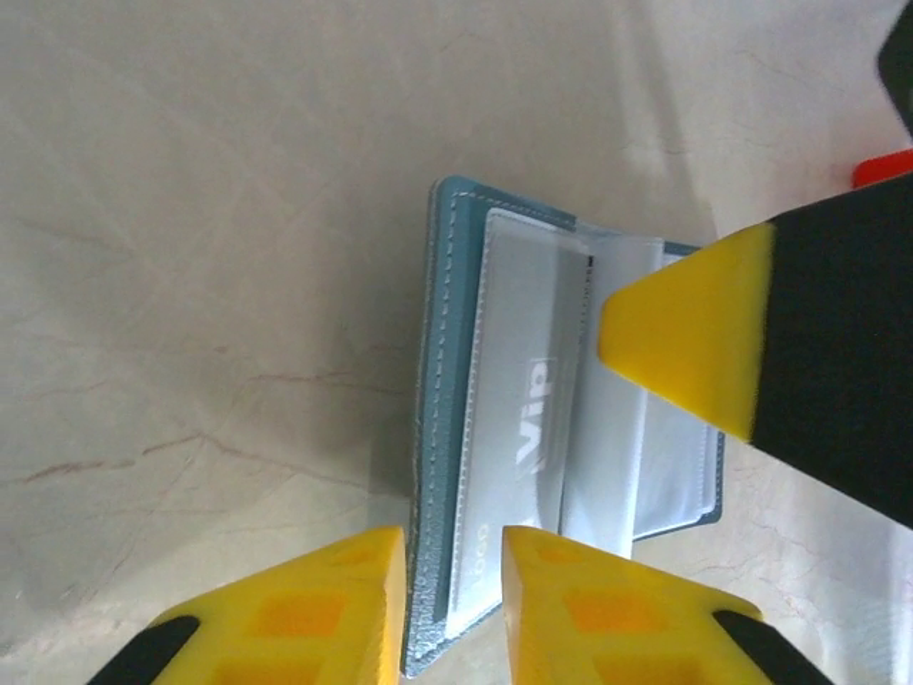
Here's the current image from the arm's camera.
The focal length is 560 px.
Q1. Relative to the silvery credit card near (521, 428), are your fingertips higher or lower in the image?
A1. lower

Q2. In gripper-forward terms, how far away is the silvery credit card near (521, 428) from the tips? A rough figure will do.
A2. 0.04 m

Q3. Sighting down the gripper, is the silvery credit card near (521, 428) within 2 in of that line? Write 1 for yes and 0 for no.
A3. 1

